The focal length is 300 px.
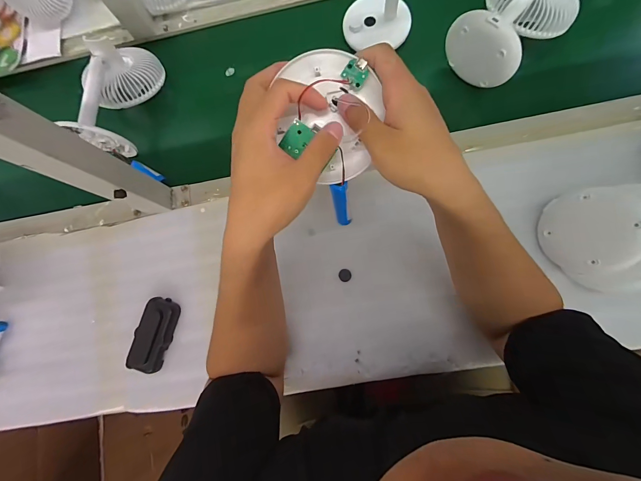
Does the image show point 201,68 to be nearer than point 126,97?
No

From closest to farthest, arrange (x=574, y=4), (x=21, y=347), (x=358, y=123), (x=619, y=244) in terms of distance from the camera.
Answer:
(x=358, y=123) → (x=619, y=244) → (x=574, y=4) → (x=21, y=347)

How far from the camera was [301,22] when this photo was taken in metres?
0.53

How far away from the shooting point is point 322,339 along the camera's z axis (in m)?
0.43

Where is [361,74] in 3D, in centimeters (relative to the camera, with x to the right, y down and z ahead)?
(3.4, -14.0, 25.4)

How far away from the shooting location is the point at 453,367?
41.0cm

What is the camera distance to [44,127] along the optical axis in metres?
0.30

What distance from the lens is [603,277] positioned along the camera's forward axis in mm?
365

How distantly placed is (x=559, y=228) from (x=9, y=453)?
137.8cm

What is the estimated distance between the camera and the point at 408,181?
0.24 m

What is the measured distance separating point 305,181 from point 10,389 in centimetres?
63.5

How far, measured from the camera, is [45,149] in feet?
0.96

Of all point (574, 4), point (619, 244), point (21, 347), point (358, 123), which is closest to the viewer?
point (358, 123)

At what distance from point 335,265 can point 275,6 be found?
48.7 cm

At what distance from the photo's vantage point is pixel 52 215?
1.719 feet

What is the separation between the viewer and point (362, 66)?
25.2 cm

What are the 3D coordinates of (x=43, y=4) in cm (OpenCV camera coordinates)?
(-51.3, -43.6, 55.4)

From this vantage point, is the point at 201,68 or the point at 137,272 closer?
the point at 137,272

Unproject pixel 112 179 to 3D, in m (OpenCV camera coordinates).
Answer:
(-0.263, -0.077, 0.380)

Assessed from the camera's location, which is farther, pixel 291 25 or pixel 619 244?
pixel 291 25

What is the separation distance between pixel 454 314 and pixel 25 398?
2.288 feet

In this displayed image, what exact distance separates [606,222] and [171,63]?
2.330ft

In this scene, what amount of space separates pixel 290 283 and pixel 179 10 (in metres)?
0.56
